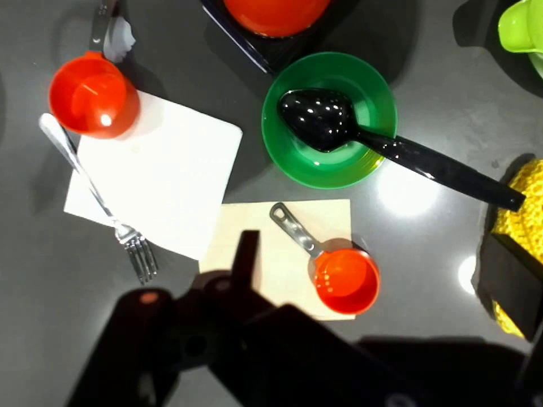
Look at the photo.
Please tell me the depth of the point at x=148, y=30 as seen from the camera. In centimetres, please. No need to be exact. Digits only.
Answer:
42
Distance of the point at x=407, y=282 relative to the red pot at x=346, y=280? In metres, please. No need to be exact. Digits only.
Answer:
0.07
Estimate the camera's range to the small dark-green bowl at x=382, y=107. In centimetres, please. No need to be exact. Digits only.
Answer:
37
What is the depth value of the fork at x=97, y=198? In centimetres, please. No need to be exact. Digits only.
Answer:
46
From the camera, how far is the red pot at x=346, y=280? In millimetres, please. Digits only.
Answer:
434
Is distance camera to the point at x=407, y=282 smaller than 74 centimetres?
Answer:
yes
